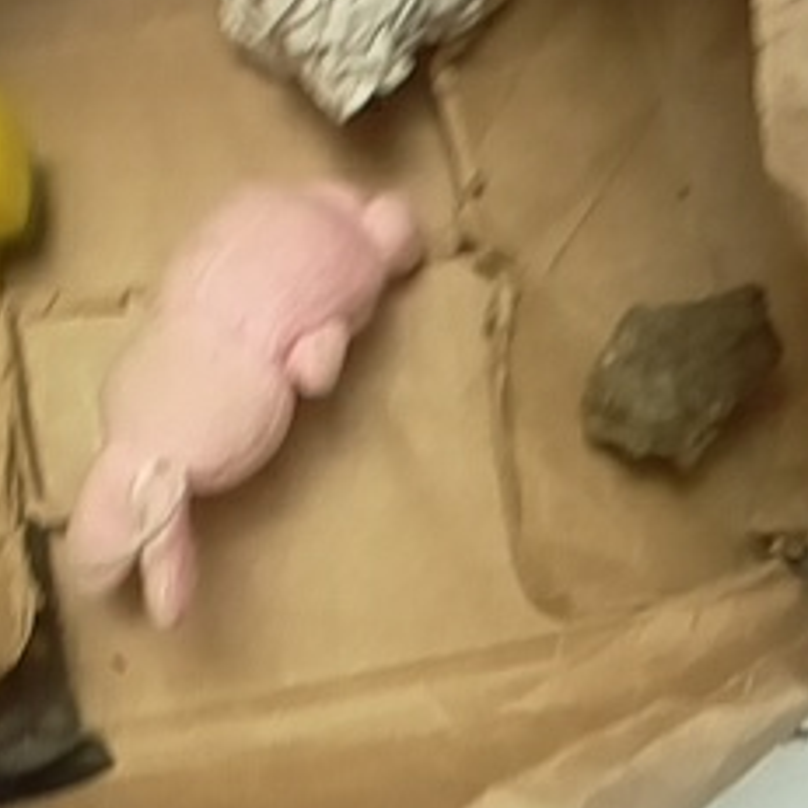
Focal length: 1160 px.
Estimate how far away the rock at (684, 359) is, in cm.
23.0
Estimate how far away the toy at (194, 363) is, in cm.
21.9
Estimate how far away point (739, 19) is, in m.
0.251
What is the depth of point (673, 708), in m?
0.139
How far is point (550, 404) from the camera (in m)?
0.253
